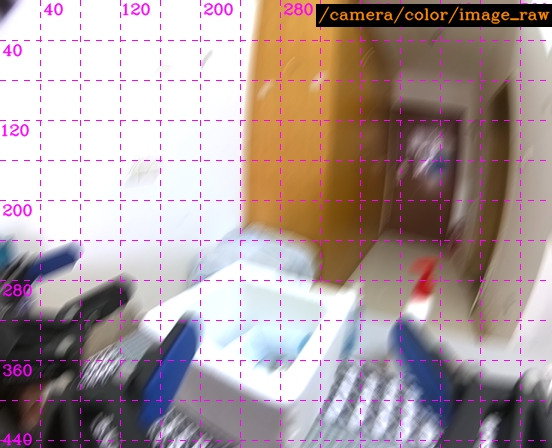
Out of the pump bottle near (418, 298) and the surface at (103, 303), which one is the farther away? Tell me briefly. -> The pump bottle near (418, 298) is the farther one.
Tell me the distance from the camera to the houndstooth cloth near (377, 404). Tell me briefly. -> It's about 27.6 cm away.
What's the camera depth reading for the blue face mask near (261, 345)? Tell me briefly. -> About 34.6 cm.
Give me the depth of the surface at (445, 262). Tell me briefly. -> Somewhere near 263.5 cm.
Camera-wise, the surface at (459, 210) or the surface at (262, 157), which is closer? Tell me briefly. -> The nearer one is the surface at (262, 157).
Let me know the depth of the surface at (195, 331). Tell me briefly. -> It's about 10.6 cm away.
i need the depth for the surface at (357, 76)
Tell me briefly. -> Approximately 155.9 cm.
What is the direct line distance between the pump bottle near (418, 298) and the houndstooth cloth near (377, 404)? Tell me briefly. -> 17.1 cm
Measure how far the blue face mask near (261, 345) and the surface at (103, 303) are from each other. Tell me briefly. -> Roughly 27.8 cm.
